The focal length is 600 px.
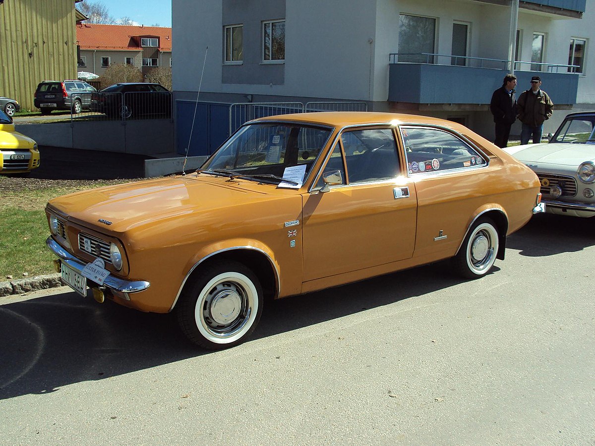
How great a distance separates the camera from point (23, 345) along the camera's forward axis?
457cm

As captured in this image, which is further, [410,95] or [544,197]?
[410,95]

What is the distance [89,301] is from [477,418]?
358 centimetres

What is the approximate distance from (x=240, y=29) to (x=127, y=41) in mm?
56427

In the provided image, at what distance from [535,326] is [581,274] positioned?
191 cm

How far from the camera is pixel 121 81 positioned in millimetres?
46844

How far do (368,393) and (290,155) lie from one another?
229 cm

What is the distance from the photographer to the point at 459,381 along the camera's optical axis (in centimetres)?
406

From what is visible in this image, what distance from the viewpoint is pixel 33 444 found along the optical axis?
327 cm

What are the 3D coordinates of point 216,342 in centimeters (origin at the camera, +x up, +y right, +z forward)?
(-88, -60, 445)

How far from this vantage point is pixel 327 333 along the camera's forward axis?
4863 mm

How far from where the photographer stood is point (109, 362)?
430cm

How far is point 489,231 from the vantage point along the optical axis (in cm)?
627

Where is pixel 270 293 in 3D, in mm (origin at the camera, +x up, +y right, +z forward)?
(-562, -217, 4816)

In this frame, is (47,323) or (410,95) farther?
(410,95)

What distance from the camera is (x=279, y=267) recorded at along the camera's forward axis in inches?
181

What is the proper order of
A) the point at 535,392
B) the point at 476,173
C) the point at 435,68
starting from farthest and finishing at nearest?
1. the point at 435,68
2. the point at 476,173
3. the point at 535,392

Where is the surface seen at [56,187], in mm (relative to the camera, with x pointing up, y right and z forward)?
(658, -4407, 11000)

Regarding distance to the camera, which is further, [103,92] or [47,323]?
[103,92]

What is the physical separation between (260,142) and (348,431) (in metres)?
2.95

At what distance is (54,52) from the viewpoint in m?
34.9

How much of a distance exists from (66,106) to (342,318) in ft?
102

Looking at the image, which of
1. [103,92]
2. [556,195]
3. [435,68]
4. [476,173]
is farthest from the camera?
[103,92]
